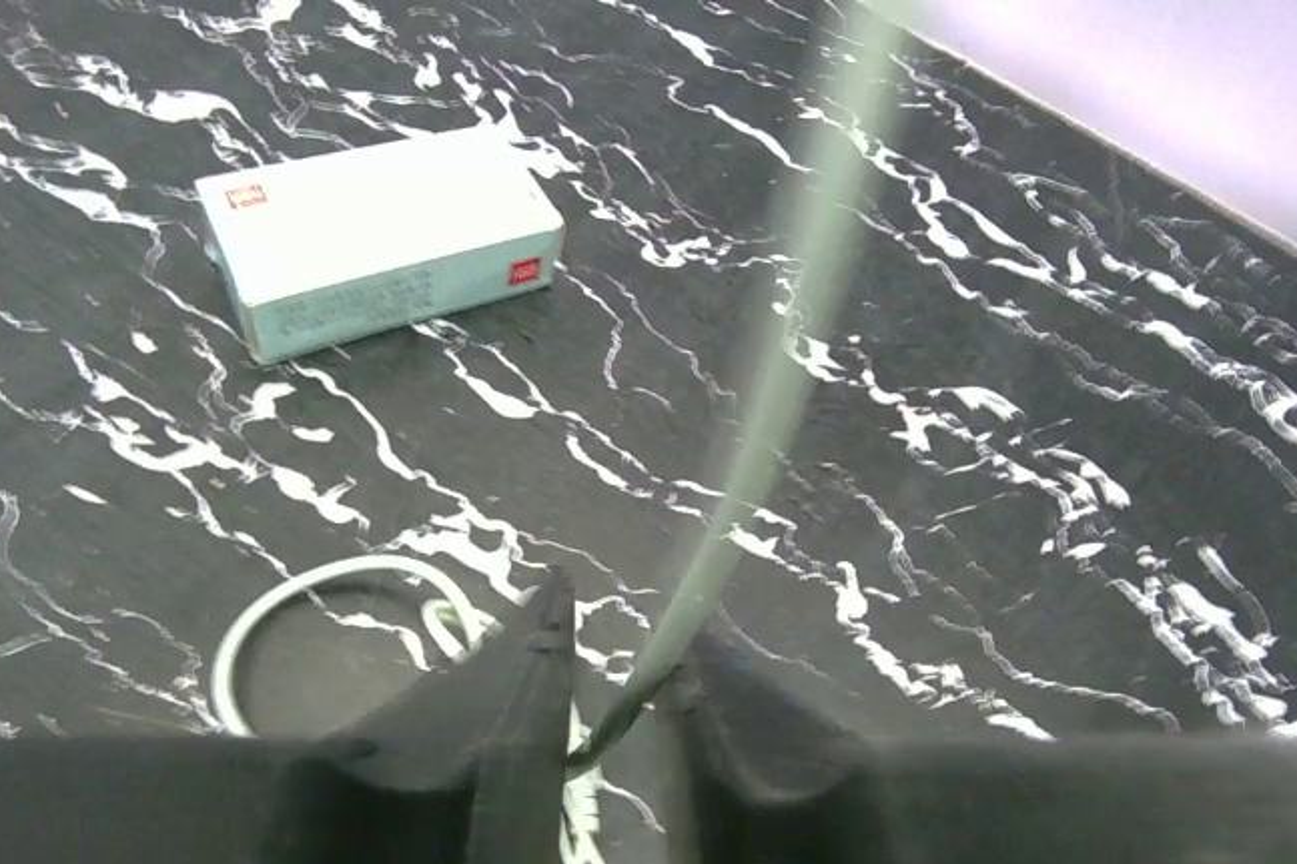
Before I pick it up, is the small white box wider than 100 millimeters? No.
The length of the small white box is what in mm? 112
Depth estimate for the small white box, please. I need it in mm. 292
